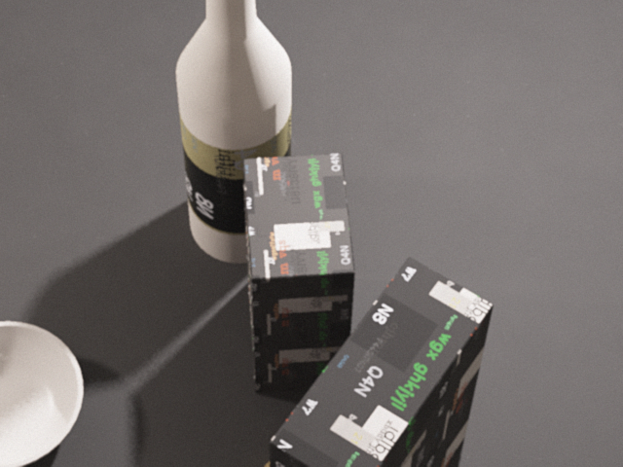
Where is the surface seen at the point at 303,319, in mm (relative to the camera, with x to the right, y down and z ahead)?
(-5, 57, 1096)

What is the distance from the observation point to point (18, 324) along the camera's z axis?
1175mm

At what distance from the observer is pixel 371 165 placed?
50.75 inches

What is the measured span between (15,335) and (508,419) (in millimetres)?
355

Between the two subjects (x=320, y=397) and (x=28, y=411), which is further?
(x=28, y=411)

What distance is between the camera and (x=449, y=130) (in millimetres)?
1307

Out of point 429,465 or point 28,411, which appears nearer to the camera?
point 429,465

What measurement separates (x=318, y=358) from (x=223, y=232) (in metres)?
0.126

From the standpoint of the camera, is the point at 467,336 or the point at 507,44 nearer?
the point at 467,336

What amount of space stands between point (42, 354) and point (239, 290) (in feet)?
0.502

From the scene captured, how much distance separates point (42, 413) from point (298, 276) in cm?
24.0

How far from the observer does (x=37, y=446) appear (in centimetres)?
115.3

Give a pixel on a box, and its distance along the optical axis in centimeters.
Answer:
[297,267], 105.1 centimeters

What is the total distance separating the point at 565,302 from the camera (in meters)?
1.228

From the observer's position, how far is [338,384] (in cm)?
95.9

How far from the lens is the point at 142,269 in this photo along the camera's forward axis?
1.238m

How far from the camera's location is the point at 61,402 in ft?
3.834

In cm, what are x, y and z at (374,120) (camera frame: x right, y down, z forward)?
(5.0, -8.9, 131.2)
